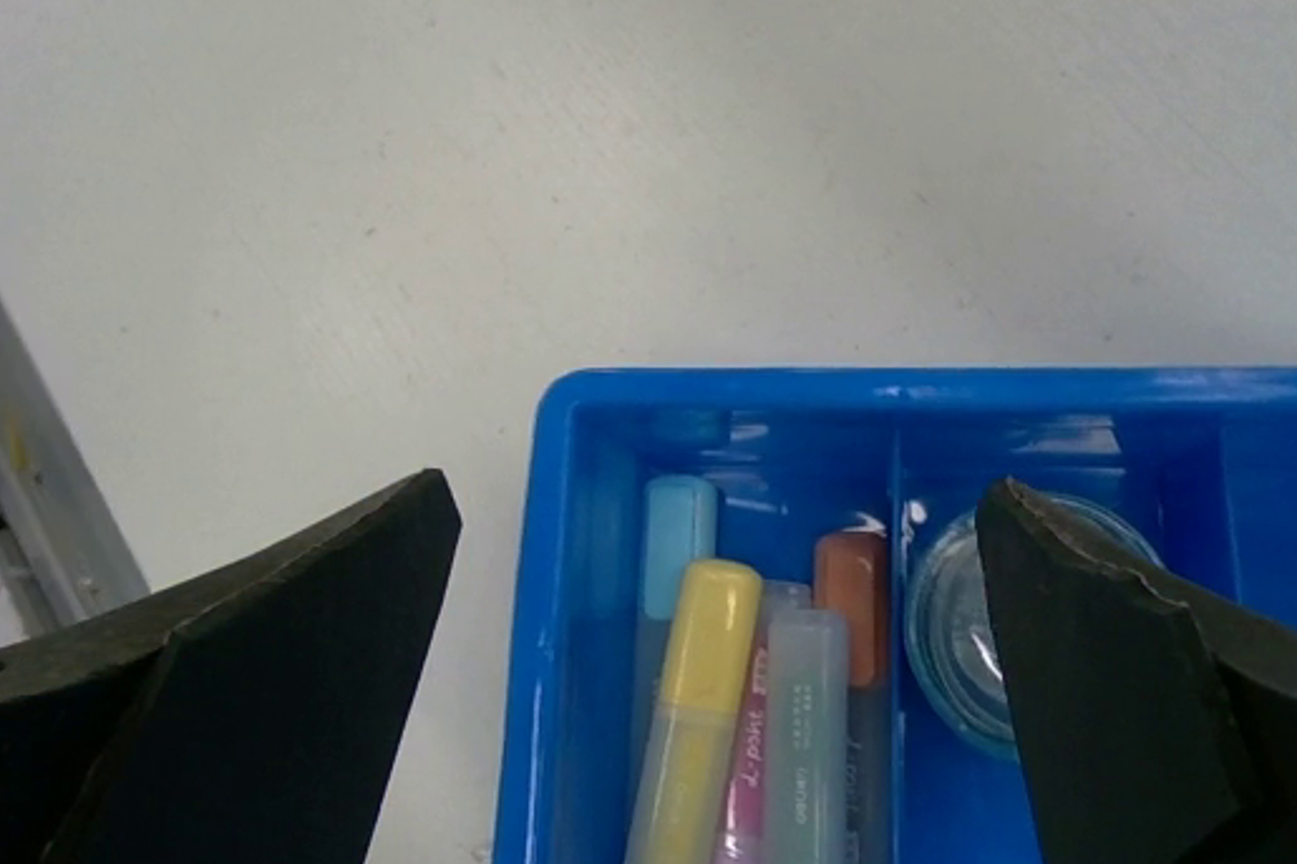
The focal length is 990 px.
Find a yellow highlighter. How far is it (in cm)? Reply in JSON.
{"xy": [673, 817], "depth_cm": 26.8}
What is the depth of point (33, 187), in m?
0.394
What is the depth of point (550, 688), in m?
0.236
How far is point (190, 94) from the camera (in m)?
0.395
